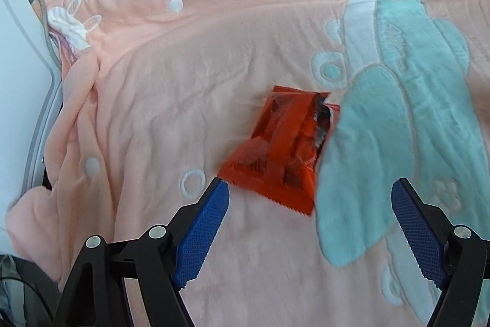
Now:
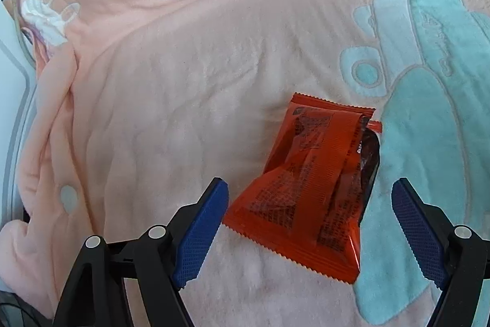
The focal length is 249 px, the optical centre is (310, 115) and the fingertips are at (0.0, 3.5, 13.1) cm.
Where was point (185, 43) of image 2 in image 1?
[192, 50]
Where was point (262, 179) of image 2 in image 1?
[247, 142]
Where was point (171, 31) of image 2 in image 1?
[180, 41]
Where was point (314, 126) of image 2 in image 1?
[284, 104]
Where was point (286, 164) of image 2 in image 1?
[265, 134]
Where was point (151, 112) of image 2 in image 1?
[165, 102]
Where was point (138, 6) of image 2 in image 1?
[152, 20]
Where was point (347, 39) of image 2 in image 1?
[318, 46]
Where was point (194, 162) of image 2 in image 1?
[198, 137]
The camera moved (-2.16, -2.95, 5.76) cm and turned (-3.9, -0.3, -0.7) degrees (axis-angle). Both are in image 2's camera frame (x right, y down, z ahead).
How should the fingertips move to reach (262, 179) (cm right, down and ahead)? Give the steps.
Match in image 1: (247, 142)
Lens distortion: small
With the camera's turn undone = (247, 142) rotated by (3.9, 0.3, 0.7) degrees = (248, 124)
Parallax in y = 124 - 179 = -55 px
Pixels from centre = 124 - 115 = 9 px
Depth = (focal length * move down - pixels from centre * move ahead) / parallax = (249 * (-2.95) - 9 * 5.76) / (-55) = (-734.55 - 51.84) / (-55) = -786.39 / (-55) = 14.3 cm
Right of the camera = (x - centre x) * depth / focal length = (262 - 310) * 14.3 / 249 = -2.8 cm
Down from the camera = (y - centre y) * depth / focal length = (179 - 115) * 14.3 / 249 = 3.7 cm
Offset = (right, down, depth) - fingertips = (-2.8, 3.7, 14.3) - (0.0, 3.5, 13.1) = (-2.8, 0.2, 1.2) cm
Is that point where the fingertips would close? maybe
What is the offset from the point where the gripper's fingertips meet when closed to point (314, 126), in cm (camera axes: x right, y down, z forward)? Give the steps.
Match in image 1: (284, 104)
Lens distortion: small
With the camera's turn undone = (284, 104) rotated by (3.9, 0.3, 0.7) degrees = (285, 87)
Parallax in y = 87 - 126 = -39 px
Pixels from centre = 87 - 115 = -28 px
Depth = (focal length * move down - pixels from centre * move ahead) / parallax = (249 * (-2.95) - (-28) * 5.76) / (-39) = (-734.55 - (-161.28)) / (-39) = -573.27 / (-39) = 14.7 cm
Right of the camera = (x - centre x) * depth / focal length = (314 - 310) * 14.7 / 249 = 0.2 cm
Down from the camera = (y - centre y) * depth / focal length = (126 - 115) * 14.7 / 249 = 0.6 cm
Offset = (right, down, depth) - fingertips = (0.2, 0.6, 14.7) - (0.0, 3.5, 13.1) = (0.2, -2.9, 1.6) cm
Is that point where the fingertips would close? no
